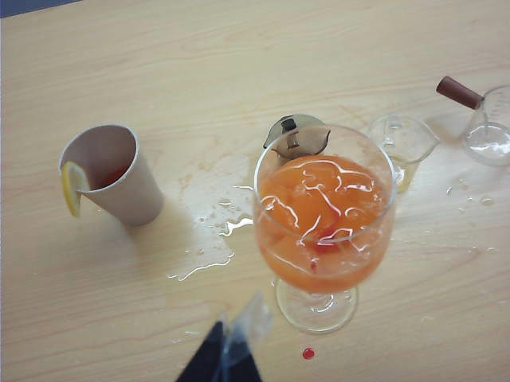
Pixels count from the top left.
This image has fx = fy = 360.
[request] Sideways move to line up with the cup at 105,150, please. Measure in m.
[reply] Left 0.151 m
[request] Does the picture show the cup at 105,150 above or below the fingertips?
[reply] Above
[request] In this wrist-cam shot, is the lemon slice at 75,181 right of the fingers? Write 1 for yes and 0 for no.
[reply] 0
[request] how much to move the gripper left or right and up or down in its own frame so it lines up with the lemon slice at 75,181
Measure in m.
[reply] Left 0.150 m; down 0.061 m
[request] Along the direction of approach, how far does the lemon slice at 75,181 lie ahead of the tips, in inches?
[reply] 8.1 in
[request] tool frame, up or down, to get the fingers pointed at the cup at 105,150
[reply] Down
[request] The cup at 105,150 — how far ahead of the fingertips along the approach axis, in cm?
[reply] 27.5 cm
